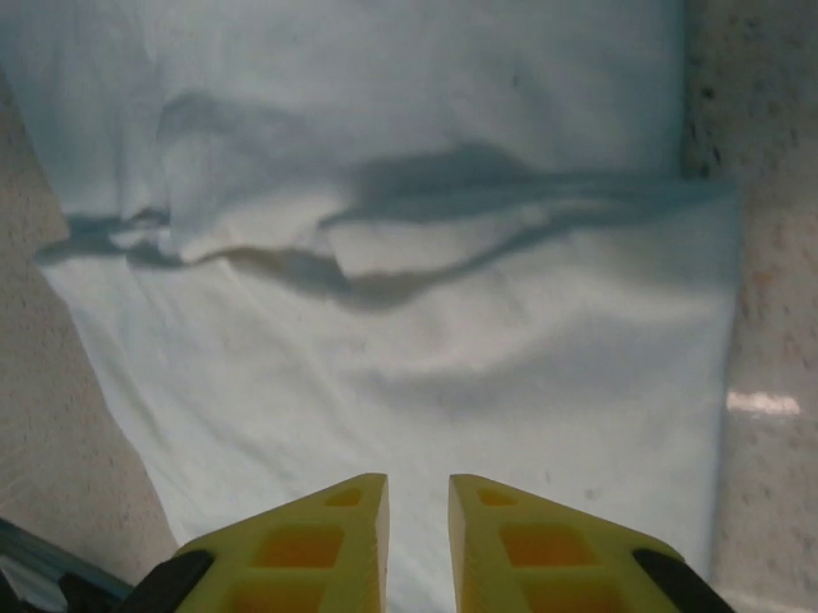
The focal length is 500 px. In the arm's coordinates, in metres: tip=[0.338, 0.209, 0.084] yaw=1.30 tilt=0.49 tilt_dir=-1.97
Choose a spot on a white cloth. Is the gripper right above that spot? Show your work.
White cloth: pixel (393, 236)
Going straight down, the gripper lands at: (521, 350)
Offset right in the image ≈ -0.041 m
Offset up in the image ≈ 0.030 m
Image right, in the arm's axes = (cos(yaw), sin(yaw)) = (cos(1.30), sin(1.30)) = (0.267, 0.964)
Image up, in the arm's axes = (-sin(yaw), cos(yaw)) = (-0.964, 0.267)
Move = offset right × image right + offset up × image up = -0.041 × (0.267, 0.964) + 0.030 × (-0.964, 0.267) = (-0.040, -0.032) m
Goal = tip + move = (0.338, 0.209) + (-0.040, -0.032) = (0.298, 0.177) m
Distance to move = √((-0.040)² + (-0.032)²) = 0.051 m
Lined up (within 0.02 m)? 0.051 ≥ 0.02, so no
